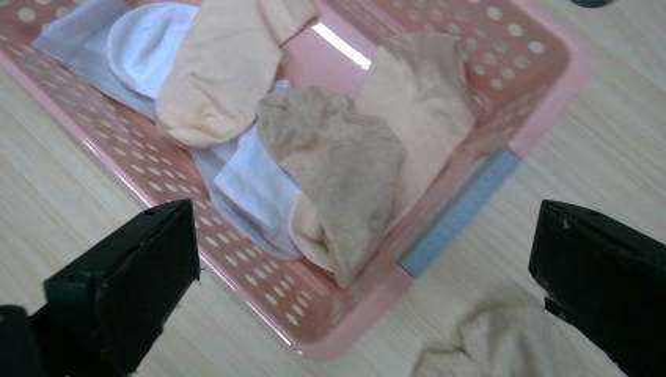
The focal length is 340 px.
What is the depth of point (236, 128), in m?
0.231
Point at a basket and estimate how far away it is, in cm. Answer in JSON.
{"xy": [525, 58], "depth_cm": 19.7}
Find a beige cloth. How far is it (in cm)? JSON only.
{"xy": [220, 79], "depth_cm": 24.0}
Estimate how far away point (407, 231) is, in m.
0.200
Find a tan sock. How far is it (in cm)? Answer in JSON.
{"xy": [336, 146], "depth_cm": 23.1}
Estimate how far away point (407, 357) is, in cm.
24.2
